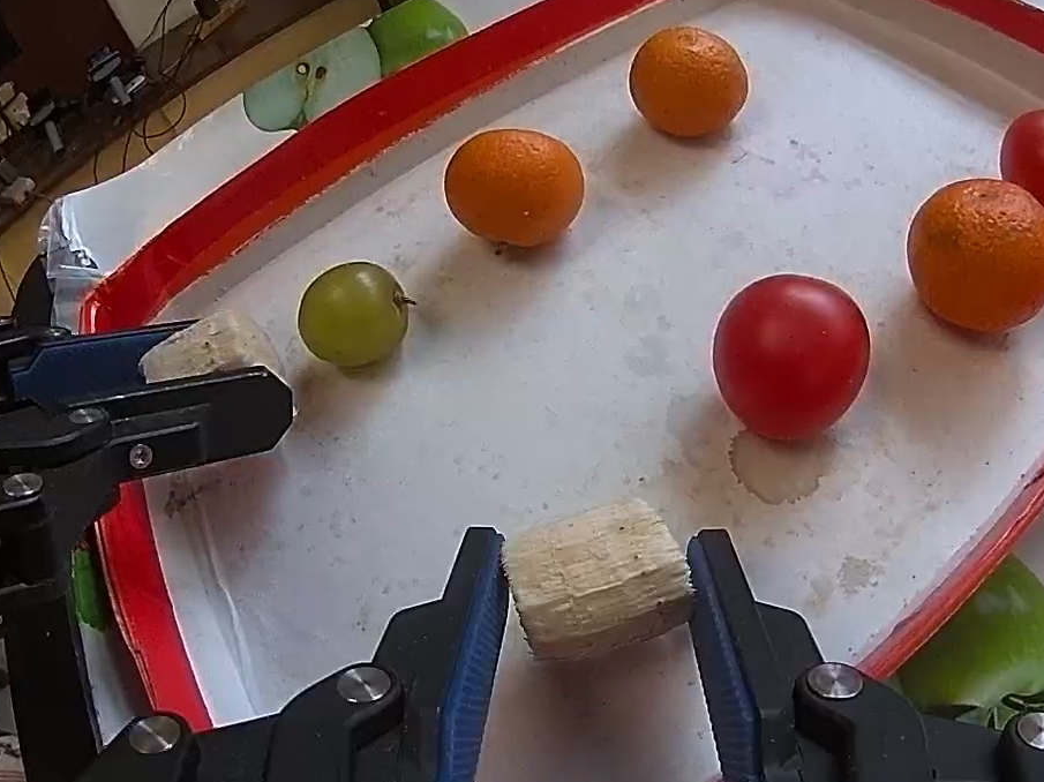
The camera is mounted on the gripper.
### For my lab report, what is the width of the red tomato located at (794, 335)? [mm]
31 millimetres.

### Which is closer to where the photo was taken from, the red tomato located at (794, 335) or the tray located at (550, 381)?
The red tomato.

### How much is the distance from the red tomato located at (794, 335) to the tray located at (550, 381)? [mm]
60 millimetres.

